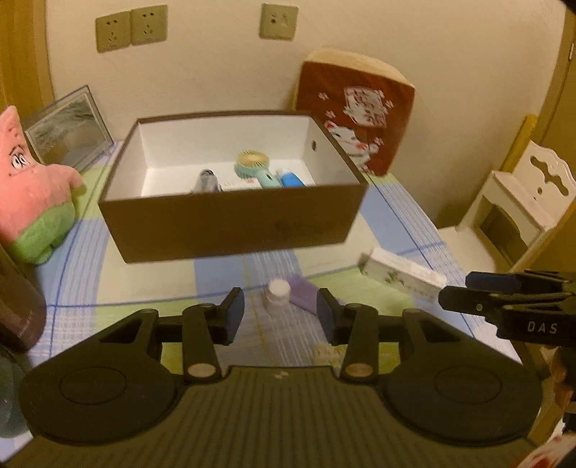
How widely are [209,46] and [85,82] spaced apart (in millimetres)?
313

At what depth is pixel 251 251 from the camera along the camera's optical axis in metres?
0.382

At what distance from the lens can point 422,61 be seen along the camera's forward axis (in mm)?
632

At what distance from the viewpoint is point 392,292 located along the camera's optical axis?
365 mm

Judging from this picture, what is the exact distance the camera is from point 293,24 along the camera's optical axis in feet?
1.635

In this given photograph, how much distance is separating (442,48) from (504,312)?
0.887 m

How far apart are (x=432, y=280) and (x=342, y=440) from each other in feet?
1.195

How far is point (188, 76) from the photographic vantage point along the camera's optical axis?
1.739 ft

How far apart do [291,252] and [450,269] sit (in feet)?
0.945

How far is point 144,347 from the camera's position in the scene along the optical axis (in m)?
0.067

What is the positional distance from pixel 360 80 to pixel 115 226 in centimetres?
46.8

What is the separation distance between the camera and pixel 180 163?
51.2cm

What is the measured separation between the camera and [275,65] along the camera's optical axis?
57.0cm

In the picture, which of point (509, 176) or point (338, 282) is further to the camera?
point (509, 176)

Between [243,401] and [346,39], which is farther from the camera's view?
[346,39]

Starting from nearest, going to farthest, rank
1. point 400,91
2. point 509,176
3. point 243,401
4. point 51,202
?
point 243,401, point 51,202, point 400,91, point 509,176

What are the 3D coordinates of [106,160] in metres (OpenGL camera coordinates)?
(-0.404, 0.159, -0.513)

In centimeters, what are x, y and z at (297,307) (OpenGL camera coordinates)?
(2.1, -10.2, -33.6)

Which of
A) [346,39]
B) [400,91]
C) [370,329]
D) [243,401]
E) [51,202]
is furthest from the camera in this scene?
[346,39]

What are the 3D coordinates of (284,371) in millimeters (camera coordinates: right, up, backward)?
(1, -36, -61)

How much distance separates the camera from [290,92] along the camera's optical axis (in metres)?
0.632

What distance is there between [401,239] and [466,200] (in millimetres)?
1178

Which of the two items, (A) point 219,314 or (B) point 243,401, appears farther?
(A) point 219,314
